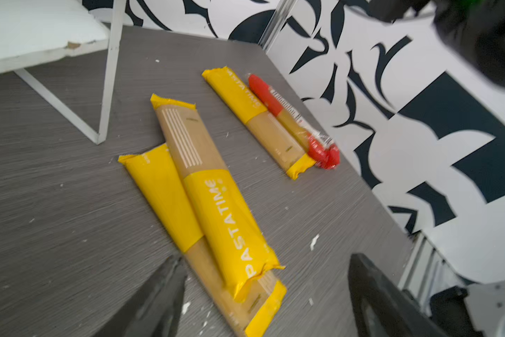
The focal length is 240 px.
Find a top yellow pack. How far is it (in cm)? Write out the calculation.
Pixel: (283, 148)
Opposite edges: (212, 69), (303, 171)
Span in the image = √((303 - 212)² + (171 - 69)²) = 137 px
True span ≈ 29.7 cm
Depth = focal length × true span / span in the image = 240 × 29.7 / 137 = 52.0 cm
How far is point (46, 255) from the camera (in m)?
0.237
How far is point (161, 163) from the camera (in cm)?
33.5
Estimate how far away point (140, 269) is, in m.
0.270
